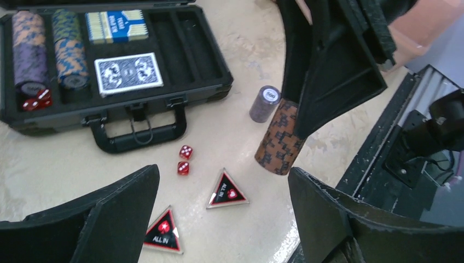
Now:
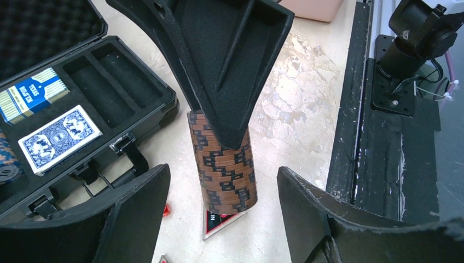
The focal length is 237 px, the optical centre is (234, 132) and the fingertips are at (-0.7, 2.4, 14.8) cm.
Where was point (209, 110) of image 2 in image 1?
[303, 110]
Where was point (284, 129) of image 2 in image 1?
[305, 151]
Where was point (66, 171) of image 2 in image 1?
[124, 102]
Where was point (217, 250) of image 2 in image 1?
[213, 222]
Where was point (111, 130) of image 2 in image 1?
[171, 86]
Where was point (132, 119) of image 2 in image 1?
[191, 85]
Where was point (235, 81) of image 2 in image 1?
[328, 102]
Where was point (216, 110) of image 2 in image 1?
[307, 112]
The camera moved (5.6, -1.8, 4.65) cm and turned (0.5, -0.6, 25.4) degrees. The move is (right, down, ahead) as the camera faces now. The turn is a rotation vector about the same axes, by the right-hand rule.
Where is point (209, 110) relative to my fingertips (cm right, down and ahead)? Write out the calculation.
Same point in image 1: (303, 110)
Lens distortion: small
With the camera's turn undone = (303, 110) rotated by (-0.5, 0.6, -25.4) degrees = (290, 84)
Disparity in x = 290 - 209 = 81 px
Pixels from centre = 290 - 234 = 56 px
Depth = (focal length × move right - pixels from centre × move ahead) / disparity = (237 × 5.6 - 56 × 4.65) / 81 = (1327.2 - 260.4) / 81 = 1066.8 / 81 = 13.2 cm
Right of the camera = (x - centre x) × depth / focal length = (209 - 234) × 13.2 / 237 = -1.4 cm
Down from the camera = (y - centre y) × depth / focal length = (110 - 132) × 13.2 / 237 = -1.2 cm
Offset = (right, down, depth) - fingertips = (-1.4, -1.2, 13.2) - (-0.7, 2.4, 14.8) = (-0.7, -3.6, -1.6) cm
Between the fingers? no
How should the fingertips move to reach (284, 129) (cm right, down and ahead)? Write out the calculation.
Same point in image 1: (305, 151)
Lens distortion: small
With the camera's turn undone = (305, 151) rotated by (-0.5, 0.6, -25.4) degrees = (309, 120)
Disparity in x = 309 - 284 = 25 px
Pixels from centre = 309 - 234 = 75 px
Depth = (focal length × move right - pixels from centre × move ahead) / disparity = (237 × 5.6 - 75 × 4.65) / 25 = (1327.2 - 348.75) / 25 = 978.45 / 25 = 39.1 cm
Right of the camera = (x - centre x) × depth / focal length = (284 - 234) × 39.1 / 237 = 8.2 cm
Down from the camera = (y - centre y) × depth / focal length = (129 - 132) × 39.1 / 237 = -0.5 cm
Offset = (right, down, depth) - fingertips = (8.2, -0.5, 39.1) - (-0.7, 2.4, 14.8) = (8.9, -2.9, 24.3) cm
Between the fingers? no
